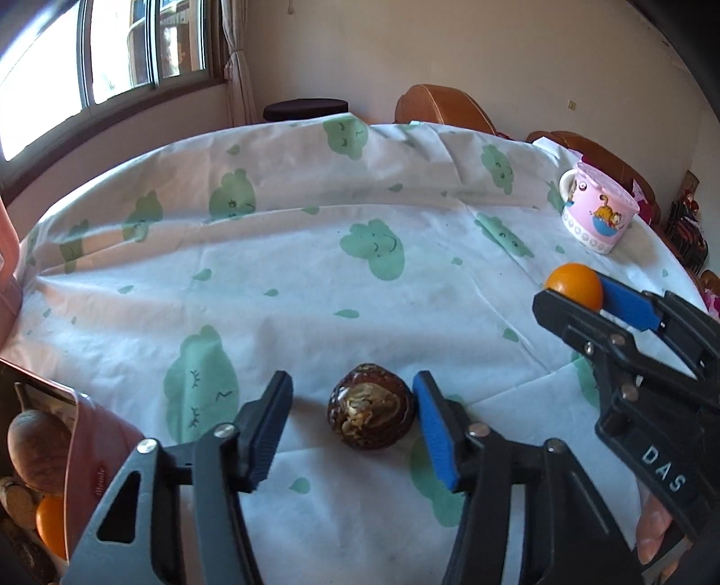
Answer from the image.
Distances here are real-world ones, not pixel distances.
how far apart the spot at (333, 402) and the spot at (318, 77)
About 2363 millimeters.
How far from the camera would you say the spot at (378, 79) is?
About 1578 millimeters.
So how far away from us is the spot at (416, 465) in this picture?
About 103 millimeters.
From where this photo was taken, how far away is the spot at (333, 402)?
About 107 millimeters.
What's the distance to the spot at (471, 239) from the camera position?
About 206 millimeters.
Is the spot at (318, 77) nearer the camera than the spot at (472, 141), or is it the reverse?
The spot at (472, 141).
